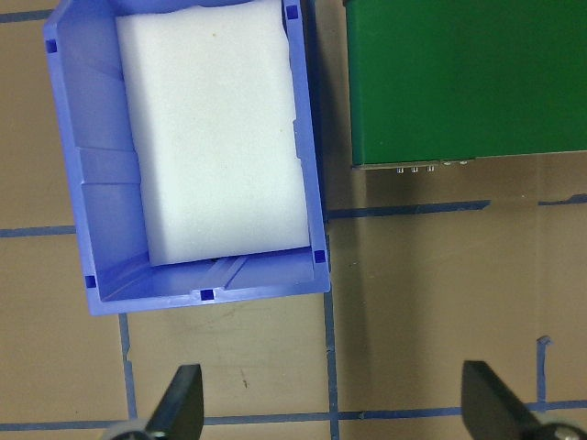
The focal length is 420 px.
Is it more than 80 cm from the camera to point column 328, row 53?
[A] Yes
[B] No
[B] No
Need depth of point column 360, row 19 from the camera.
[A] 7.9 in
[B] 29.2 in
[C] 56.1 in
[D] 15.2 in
[D] 15.2 in
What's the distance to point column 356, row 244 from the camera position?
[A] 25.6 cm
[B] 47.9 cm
[B] 47.9 cm
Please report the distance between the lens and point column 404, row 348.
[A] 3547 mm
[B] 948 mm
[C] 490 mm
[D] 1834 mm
[C] 490 mm
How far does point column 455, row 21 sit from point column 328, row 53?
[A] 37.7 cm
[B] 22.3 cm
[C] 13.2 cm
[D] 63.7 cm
[C] 13.2 cm
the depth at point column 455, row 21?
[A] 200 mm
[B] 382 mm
[B] 382 mm
